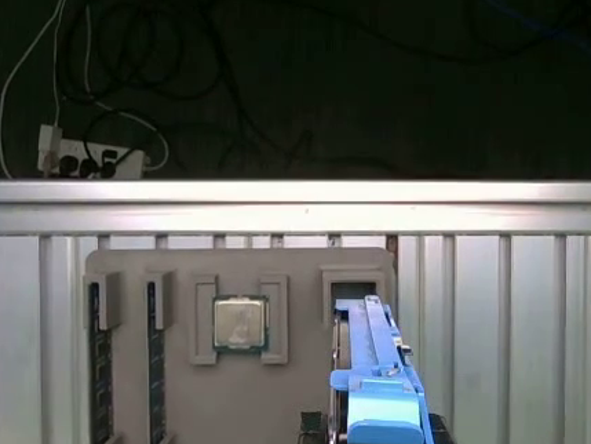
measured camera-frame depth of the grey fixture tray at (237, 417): 37 cm
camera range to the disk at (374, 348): 17 cm
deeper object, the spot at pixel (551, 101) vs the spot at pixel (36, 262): the spot at pixel (551, 101)
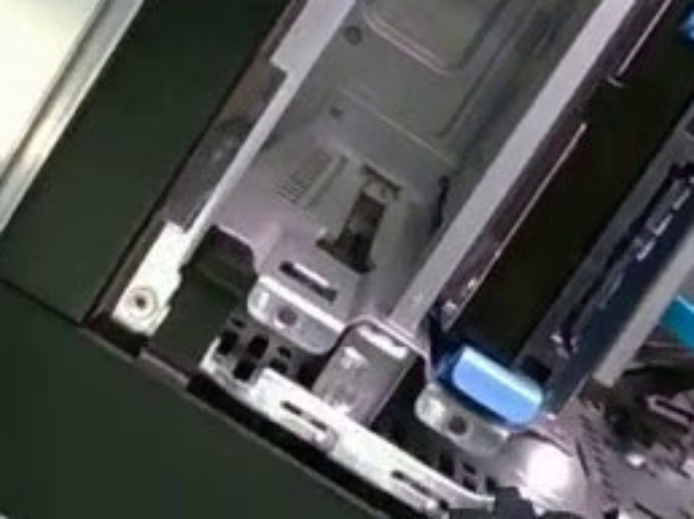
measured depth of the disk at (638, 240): 19 cm
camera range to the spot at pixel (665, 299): 20 cm
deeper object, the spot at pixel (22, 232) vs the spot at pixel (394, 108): the spot at pixel (394, 108)
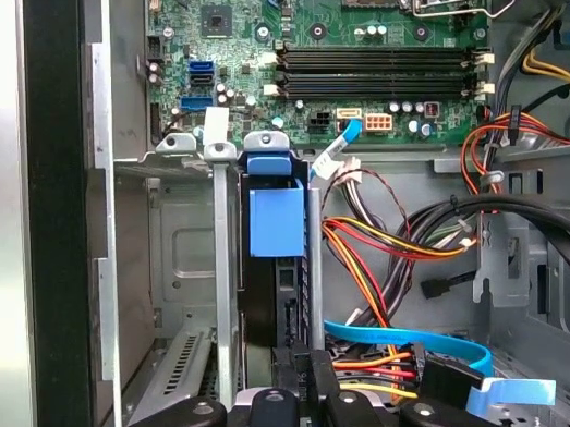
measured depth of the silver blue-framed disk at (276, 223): 17 cm
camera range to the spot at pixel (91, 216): 15 cm
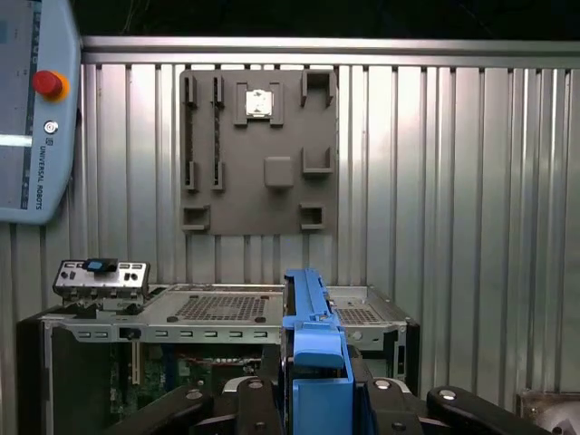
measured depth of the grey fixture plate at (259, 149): 47 cm
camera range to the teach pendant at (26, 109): 44 cm
